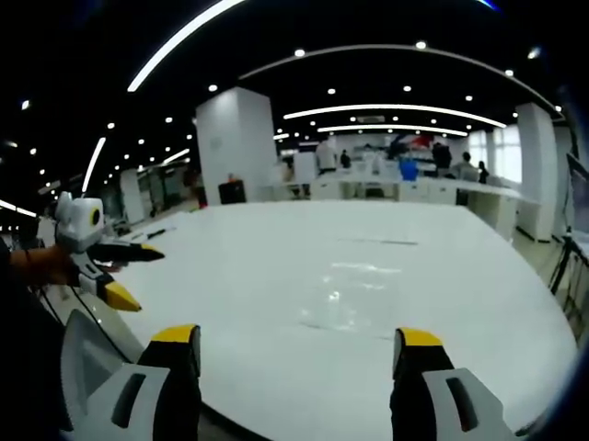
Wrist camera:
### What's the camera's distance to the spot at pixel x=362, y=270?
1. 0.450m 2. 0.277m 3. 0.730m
1

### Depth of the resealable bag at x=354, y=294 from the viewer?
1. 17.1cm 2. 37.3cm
2

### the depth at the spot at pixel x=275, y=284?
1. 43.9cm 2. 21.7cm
1

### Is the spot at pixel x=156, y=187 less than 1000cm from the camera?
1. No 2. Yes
2

